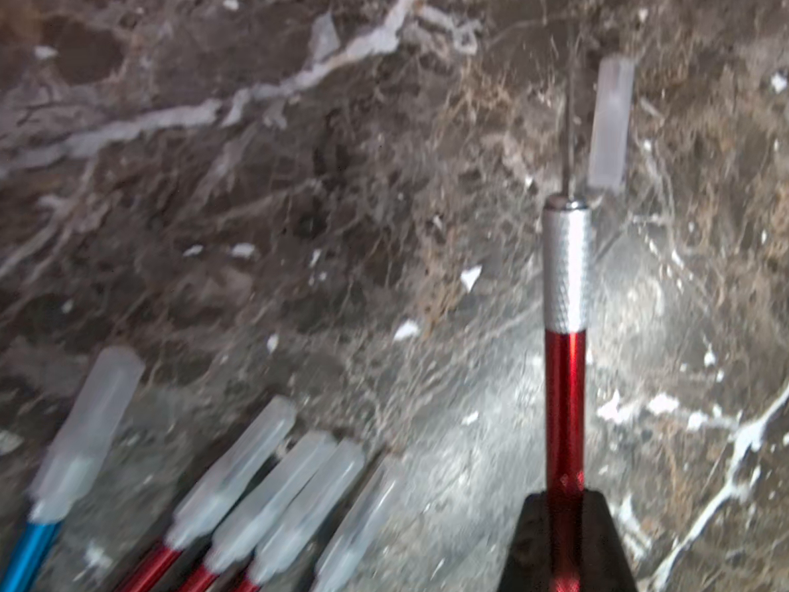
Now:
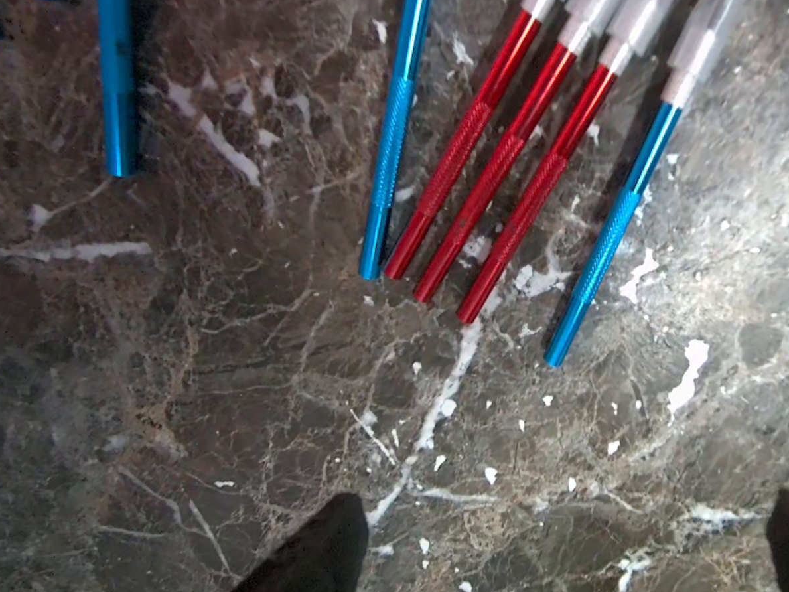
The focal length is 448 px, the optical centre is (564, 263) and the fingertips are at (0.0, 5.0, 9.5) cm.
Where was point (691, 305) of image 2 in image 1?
out of view
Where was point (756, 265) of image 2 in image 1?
out of view
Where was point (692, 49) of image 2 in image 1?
[333, 564]
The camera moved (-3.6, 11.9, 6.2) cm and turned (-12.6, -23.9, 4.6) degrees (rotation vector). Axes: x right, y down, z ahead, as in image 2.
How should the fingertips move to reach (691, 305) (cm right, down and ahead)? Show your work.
Match in image 1: out of view, so can't triangulate
Depth ~ 16.3 cm
Right of the camera = (x - centre x) * depth / focal length = (691 - 564) * 16.3 / 448 = 4.6 cm
Down from the camera = (y - centre y) * depth / focal length = (305 - 263) * 16.3 / 448 = 1.5 cm
Offset = (right, down, depth) - fingertips = (4.6, 1.5, 16.3) - (0.0, 5.0, 9.5) = (4.6, -3.5, 6.8) cm
Between the fingers? no
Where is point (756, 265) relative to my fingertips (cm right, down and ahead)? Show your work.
Match in image 1: out of view, so can't triangulate
Depth ~ 15.6 cm
Right of the camera = (x - centre x) * depth / focal length = (756 - 564) * 15.6 / 448 = 6.7 cm
Down from the camera = (y - centre y) * depth / focal length = (265 - 263) * 15.6 / 448 = 0.1 cm
Offset = (right, down, depth) - fingertips = (6.7, 0.1, 15.6) - (0.0, 5.0, 9.5) = (6.7, -4.9, 6.1) cm
Between the fingers? no
